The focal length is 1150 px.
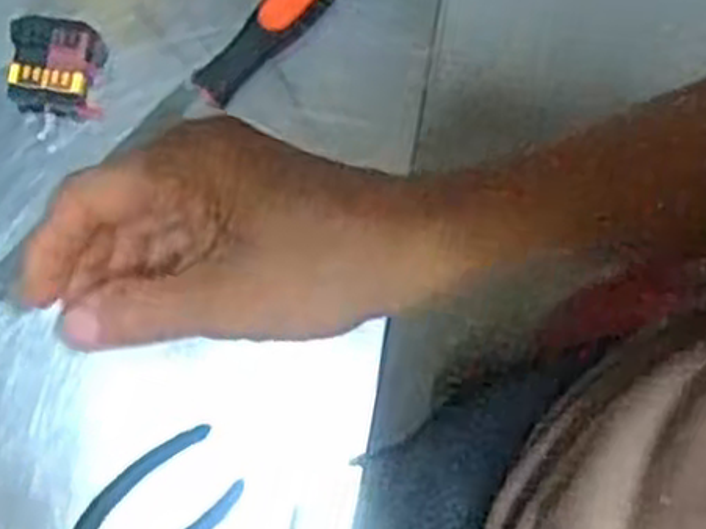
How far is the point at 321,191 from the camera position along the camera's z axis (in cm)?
37.7

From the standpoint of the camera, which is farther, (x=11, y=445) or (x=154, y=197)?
(x=11, y=445)

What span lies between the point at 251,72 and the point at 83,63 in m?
0.09

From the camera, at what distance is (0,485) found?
572 millimetres

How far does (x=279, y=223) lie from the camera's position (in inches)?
14.43

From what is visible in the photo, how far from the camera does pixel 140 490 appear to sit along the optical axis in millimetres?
574

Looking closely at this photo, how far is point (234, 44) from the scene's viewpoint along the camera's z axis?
23.16 inches

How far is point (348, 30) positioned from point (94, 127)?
14.4cm

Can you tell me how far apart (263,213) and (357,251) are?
1.28 inches

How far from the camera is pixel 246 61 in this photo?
591mm

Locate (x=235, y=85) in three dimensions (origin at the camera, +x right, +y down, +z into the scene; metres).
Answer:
(-0.061, -0.093, 0.592)

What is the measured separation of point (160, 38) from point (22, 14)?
0.07 m

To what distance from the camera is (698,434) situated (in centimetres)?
34.5

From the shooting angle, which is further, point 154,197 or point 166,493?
point 166,493

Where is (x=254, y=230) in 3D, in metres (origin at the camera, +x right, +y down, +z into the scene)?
(-0.032, -0.011, 0.365)

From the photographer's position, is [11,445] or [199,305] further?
[11,445]

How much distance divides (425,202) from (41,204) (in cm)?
27.7

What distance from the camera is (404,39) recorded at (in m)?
0.62

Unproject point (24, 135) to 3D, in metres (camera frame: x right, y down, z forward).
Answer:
(-0.173, -0.068, 0.594)

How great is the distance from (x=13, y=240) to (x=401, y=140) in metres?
0.21

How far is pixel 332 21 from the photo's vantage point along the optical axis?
60.4 cm
